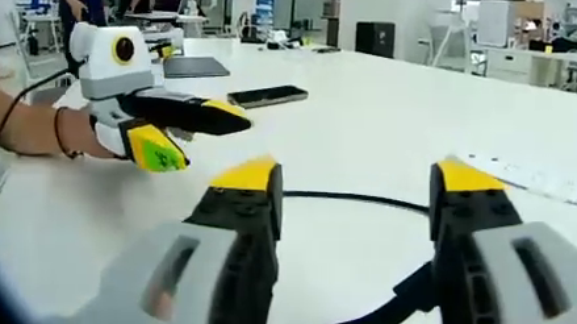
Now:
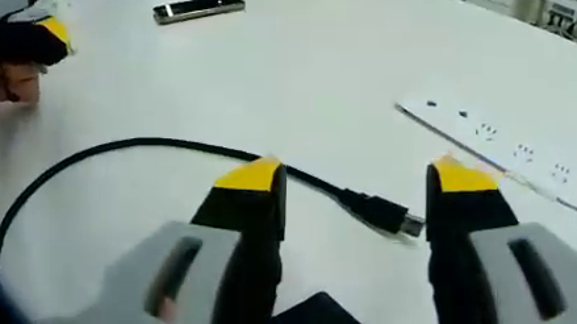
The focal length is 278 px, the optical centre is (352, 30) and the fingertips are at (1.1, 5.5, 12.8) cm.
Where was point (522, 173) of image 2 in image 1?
[538, 188]
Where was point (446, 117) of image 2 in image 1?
[481, 163]
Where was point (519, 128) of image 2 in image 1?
[537, 161]
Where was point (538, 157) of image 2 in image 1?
[551, 177]
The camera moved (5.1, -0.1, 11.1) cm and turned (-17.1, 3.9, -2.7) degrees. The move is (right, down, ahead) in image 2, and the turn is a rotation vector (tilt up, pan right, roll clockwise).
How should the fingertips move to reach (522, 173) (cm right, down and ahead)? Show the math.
In image 1: (538, 188)
Lens distortion: too large to triangulate
Depth by eye ≈ 17.1 cm
Right of the camera ≈ 13.7 cm
Down from the camera ≈ 11.5 cm
From the fingertips = (right, down, depth) − fingertips = (13.7, 11.5, 17.1) − (1.1, 5.5, 12.8) = (12.6, 6.0, 4.3) cm
Between the fingers? no
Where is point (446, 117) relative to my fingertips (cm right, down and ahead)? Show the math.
In image 1: (481, 163)
Lens distortion: too large to triangulate
Depth by eye ≈ 23.8 cm
Right of the camera ≈ 8.7 cm
Down from the camera ≈ 8.1 cm
From the fingertips = (right, down, depth) − fingertips = (8.7, 8.1, 23.8) − (1.1, 5.5, 12.8) = (7.6, 2.6, 11.0) cm
Between the fingers? no
